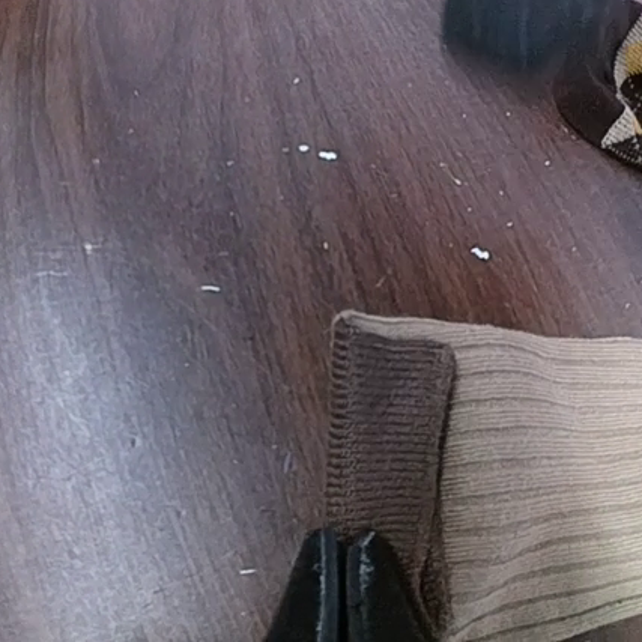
> To find the tan ribbed knit sock at (626, 475) in the image after spotting the brown knit cuff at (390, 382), should I look right or left?
A) right
B) left
A
> Shifting my gaze from the tan ribbed knit sock at (626, 475) to the brown knit cuff in this shot, do my eyes move right or left?
A) left
B) right
A
